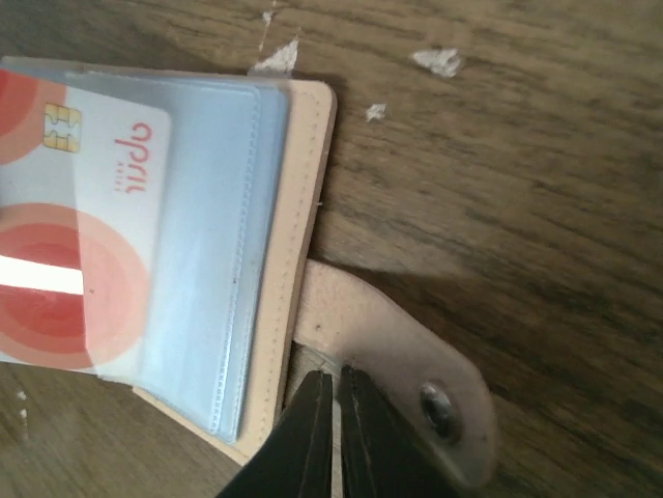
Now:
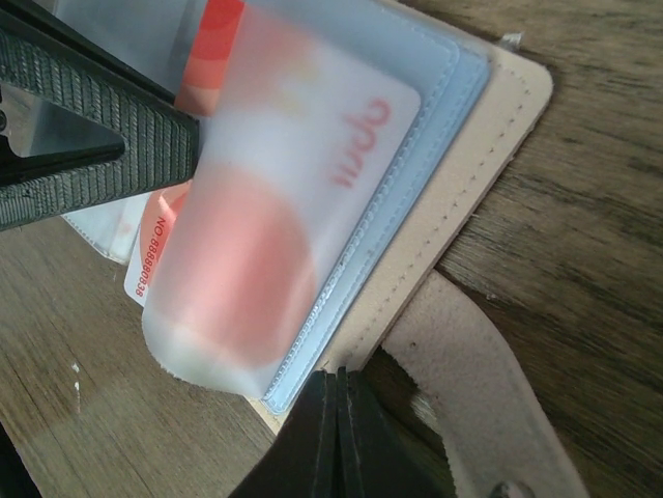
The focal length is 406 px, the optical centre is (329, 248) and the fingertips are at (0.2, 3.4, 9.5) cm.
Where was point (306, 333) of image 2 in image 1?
[227, 355]
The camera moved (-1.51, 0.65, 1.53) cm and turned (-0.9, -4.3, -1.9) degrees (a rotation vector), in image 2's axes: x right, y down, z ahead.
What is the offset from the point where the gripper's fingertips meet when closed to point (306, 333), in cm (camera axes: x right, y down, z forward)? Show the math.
Same point in image 1: (227, 355)
Lens distortion: small
Without the rotation = (227, 355) rotated by (0.9, 4.3, 1.9) degrees = (256, 344)
Disparity in x = 256 - 306 = -50 px
Pixels from centre = 256 - 329 = -73 px
Depth = (focal length × move right - pixels from centre × move ahead) / disparity = (406 × (-1.51) - (-73) × 1.53) / (-50) = (-613.06 - (-111.69)) / (-50) = -501.37 / (-50) = 10.0 cm
Right of the camera = (x - centre x) × depth / focal length = (306 - 329) × 10.0 / 406 = -0.6 cm
Down from the camera = (y - centre y) × depth / focal length = (333 - 248) × 10.0 / 406 = 2.1 cm
From the fingertips = (right, down, depth) - fingertips = (-0.6, 2.1, 10.0) - (0.2, 3.4, 9.5) = (-0.8, -1.3, 0.5) cm
Between the fingers? maybe
